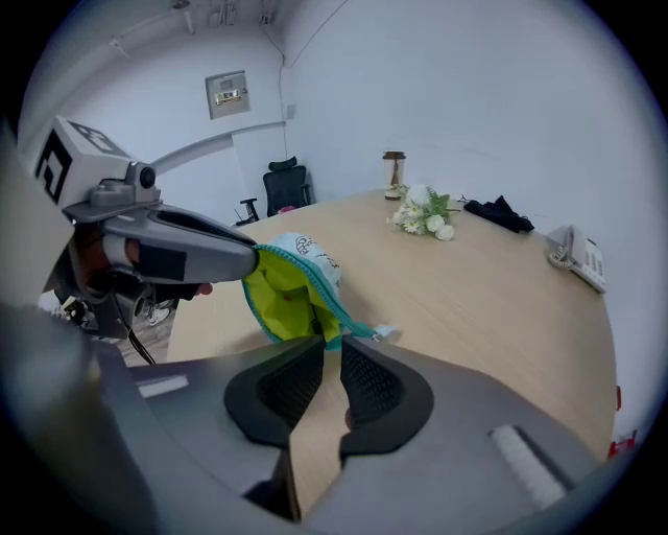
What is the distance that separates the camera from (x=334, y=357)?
0.162 metres

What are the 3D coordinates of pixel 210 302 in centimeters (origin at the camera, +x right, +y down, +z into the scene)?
(-23.2, 7.9, 24.9)

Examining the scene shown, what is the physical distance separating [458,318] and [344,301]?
164 millimetres

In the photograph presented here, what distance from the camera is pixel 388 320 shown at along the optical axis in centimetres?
19.4

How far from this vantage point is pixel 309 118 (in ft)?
4.280

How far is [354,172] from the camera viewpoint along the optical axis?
44.98 inches

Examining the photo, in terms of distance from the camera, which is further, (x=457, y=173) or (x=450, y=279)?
(x=457, y=173)

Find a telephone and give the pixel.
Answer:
(581, 259)

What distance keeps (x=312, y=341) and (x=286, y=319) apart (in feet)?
0.149

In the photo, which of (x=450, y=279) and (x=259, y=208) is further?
(x=259, y=208)

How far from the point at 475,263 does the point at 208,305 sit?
20.59 inches

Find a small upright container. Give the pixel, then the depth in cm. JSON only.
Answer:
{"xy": [392, 170], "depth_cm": 53.4}

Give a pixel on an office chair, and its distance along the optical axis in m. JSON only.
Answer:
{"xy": [290, 186], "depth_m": 1.783}

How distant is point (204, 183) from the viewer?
5.242 feet

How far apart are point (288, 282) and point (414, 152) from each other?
91.0 cm

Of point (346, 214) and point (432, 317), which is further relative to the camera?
point (346, 214)

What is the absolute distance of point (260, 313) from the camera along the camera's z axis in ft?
0.393

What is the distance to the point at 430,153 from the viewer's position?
59.7 cm

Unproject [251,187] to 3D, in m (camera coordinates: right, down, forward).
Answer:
(-1.131, -1.007, 1.916)

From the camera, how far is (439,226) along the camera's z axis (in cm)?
31.2
